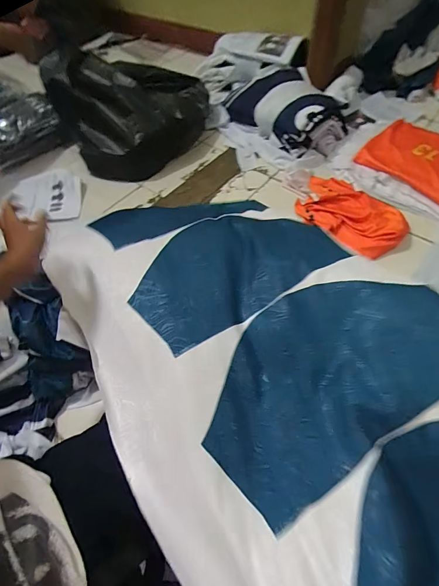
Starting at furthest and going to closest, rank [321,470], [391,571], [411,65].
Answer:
[411,65], [321,470], [391,571]

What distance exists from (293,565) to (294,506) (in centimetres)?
6.2

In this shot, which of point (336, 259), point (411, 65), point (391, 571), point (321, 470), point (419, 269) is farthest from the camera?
point (411, 65)

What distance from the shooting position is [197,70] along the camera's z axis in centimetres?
151.4

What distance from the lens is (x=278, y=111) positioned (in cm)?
105.0

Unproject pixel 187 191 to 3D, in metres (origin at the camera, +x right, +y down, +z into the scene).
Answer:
(-0.099, -0.314, 1.027)

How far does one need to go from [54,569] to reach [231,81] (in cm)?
157.8

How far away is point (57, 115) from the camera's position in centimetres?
117.0

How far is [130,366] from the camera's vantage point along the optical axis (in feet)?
1.82

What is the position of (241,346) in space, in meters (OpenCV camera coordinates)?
(0.037, 0.090, 0.560)

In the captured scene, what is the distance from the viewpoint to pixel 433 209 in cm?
93.6

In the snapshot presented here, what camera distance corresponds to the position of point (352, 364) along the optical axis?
516 mm

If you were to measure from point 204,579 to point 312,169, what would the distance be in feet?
3.44

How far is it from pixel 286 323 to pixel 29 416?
0.53 metres

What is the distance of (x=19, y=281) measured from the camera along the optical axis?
67.0 cm

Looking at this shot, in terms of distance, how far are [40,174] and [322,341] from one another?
1074 millimetres

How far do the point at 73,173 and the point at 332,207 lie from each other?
805 millimetres

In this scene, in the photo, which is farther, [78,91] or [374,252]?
[78,91]

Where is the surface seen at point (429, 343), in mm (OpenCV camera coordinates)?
(312, 75, 489)

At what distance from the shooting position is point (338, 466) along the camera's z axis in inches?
17.82

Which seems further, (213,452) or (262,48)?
(262,48)

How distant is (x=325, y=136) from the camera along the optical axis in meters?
1.05

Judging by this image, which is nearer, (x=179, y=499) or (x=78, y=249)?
(x=179, y=499)
